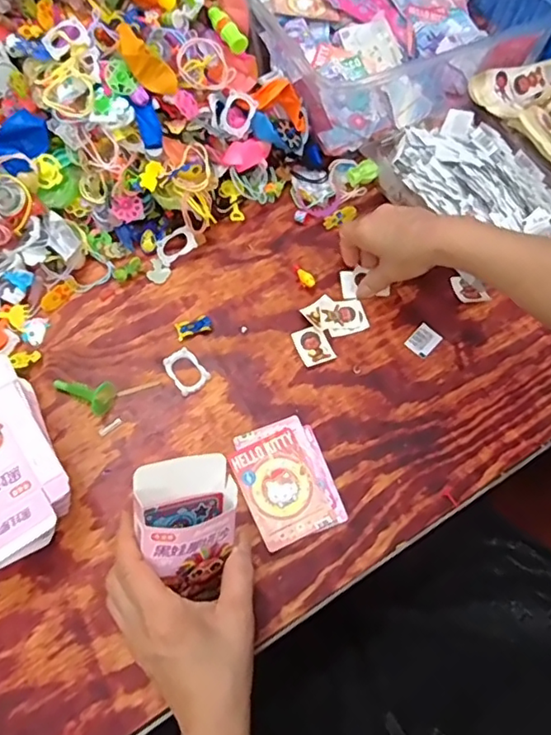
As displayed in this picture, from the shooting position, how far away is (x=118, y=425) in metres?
0.515

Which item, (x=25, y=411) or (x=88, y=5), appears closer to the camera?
(x=25, y=411)

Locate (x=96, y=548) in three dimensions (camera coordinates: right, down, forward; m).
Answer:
(-0.147, 0.146, 0.476)

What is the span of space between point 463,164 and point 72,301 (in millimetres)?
423

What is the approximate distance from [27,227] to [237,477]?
31.9 cm

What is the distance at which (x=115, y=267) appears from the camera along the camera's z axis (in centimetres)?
58.3

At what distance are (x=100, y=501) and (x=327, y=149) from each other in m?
0.443

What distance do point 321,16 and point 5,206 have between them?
0.453 metres

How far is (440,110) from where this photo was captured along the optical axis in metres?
0.666

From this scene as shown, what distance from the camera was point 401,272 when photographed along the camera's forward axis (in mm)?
513

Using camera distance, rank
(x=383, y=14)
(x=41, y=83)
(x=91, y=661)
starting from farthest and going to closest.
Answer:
(x=383, y=14) → (x=41, y=83) → (x=91, y=661)

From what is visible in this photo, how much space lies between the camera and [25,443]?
1.463ft

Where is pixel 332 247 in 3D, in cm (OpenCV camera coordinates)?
(6.1, -13.1, 60.6)

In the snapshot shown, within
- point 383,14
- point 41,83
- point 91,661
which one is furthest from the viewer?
point 383,14

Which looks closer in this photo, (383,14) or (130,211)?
(130,211)

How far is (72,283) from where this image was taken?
0.573 meters

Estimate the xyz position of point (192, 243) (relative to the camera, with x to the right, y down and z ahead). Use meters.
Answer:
(-0.086, -0.129, 0.574)

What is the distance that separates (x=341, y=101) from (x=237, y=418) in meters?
0.399

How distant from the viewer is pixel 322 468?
0.501 m

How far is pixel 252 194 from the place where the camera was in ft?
2.008

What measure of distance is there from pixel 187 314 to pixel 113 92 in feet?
0.743

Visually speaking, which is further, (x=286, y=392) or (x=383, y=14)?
(x=383, y=14)

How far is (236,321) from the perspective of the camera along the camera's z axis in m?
0.562
